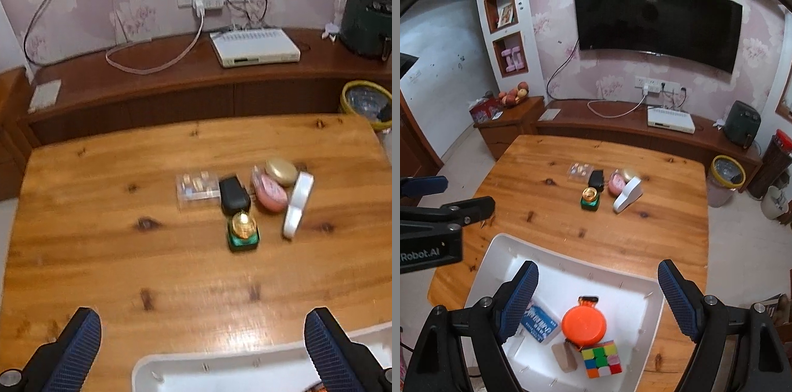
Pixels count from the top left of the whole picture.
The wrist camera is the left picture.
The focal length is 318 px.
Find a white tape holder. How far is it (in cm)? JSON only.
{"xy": [297, 204], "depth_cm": 39.8}
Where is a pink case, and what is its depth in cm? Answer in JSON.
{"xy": [270, 194], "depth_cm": 41.8}
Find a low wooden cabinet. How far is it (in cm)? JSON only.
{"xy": [225, 90], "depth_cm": 112.0}
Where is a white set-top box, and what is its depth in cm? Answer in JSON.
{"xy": [255, 47], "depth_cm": 107.8}
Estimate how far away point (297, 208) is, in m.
0.399
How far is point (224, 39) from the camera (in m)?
1.119
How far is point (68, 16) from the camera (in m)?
1.054
